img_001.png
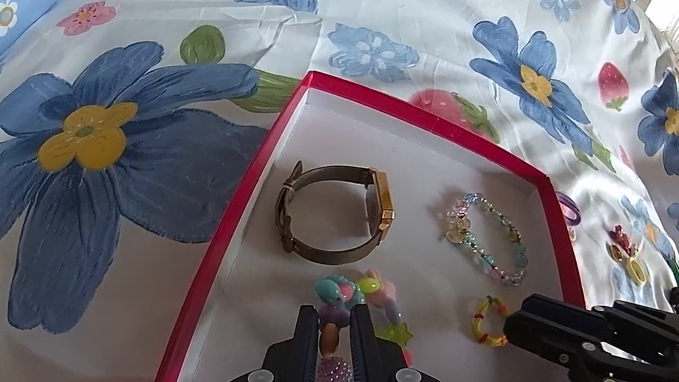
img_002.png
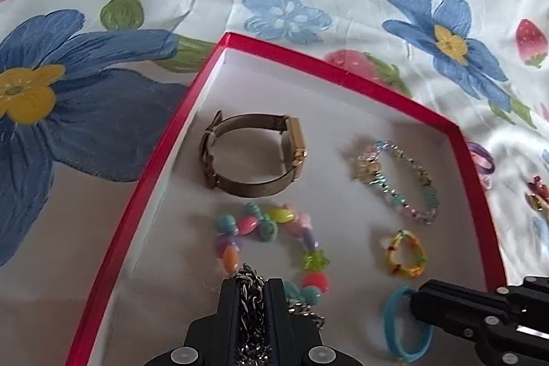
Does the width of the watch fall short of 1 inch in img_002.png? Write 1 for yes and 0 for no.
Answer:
0
